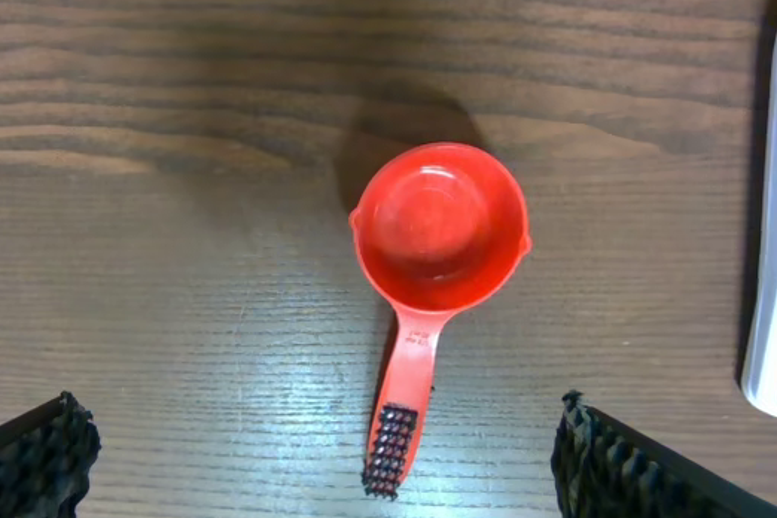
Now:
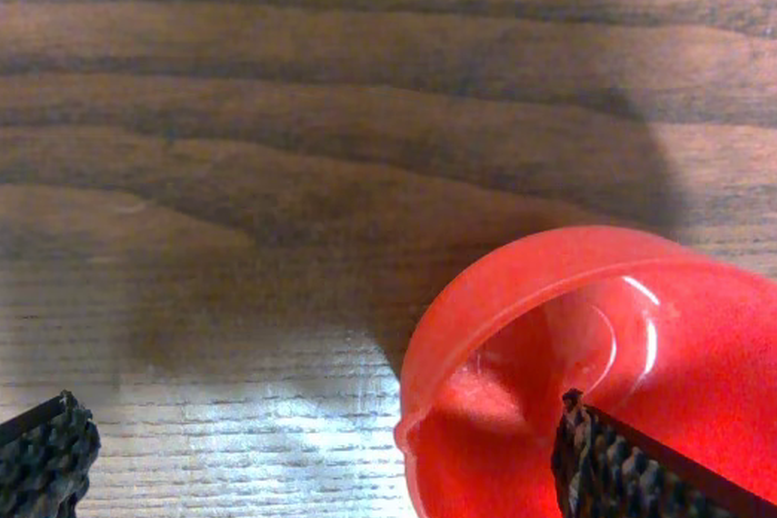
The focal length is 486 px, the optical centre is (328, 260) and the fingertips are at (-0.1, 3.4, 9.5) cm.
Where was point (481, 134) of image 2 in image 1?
[396, 117]
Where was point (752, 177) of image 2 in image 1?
[520, 139]
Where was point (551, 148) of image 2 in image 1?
[427, 124]
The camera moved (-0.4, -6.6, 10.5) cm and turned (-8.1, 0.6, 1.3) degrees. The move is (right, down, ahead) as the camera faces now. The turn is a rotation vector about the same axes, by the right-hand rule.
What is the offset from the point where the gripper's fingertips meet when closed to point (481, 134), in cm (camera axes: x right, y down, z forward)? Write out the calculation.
Same point in image 1: (396, 117)
Lens distortion: small
With the camera's turn undone = (396, 117) rotated by (8.1, -0.6, -1.3) degrees = (390, 37)
Parallax in y = 37 − 134 = -97 px
Pixels from centre = 37 − 260 = -223 px
Depth = (focal length × move down − pixels from centre × move ahead) ÷ parallax = (486 × (-6.6) − (-223) × 10.5) ÷ (-97) = (-3207.6 − (-2341.5)) ÷ (-97) = -866.1 ÷ (-97) = 8.9 cm
Right of the camera = (x − centre x) × depth ÷ focal length = (481 − 328) × 8.9 ÷ 486 = 2.8 cm
Down from the camera = (y − centre y) × depth ÷ focal length = (134 − 260) × 8.9 ÷ 486 = -2.3 cm
From the fingertips = (right, down, depth) − fingertips = (2.8, -2.3, 8.9) − (-0.1, 3.4, 9.5) = (2.9, -5.7, -0.6) cm
Between the fingers? no
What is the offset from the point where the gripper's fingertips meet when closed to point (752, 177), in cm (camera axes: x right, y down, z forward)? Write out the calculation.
Same point in image 1: (520, 139)
Lens distortion: small
With the camera's turn undone = (520, 139) rotated by (8.1, -0.6, -1.3) degrees = (519, 59)
Parallax in x = 519 − 752 = -233 px
Pixels from centre = 519 − 328 = 191 px
Depth = (focal length × move right − pixels from centre × move ahead) ÷ parallax = (486 × (-0.4) − 191 × 10.5) ÷ (-233) = (-194.4 − 2005.5) ÷ (-233) = -2199.9 ÷ (-233) = 9.4 cm
Right of the camera ≈ 8.4 cm
Down from the camera ≈ -1.6 cm
From the fingertips = (right, down, depth) − fingertips = (8.4, -1.6, 9.4) − (-0.1, 3.4, 9.5) = (8.5, -5.0, -0.1) cm
Between the fingers? no
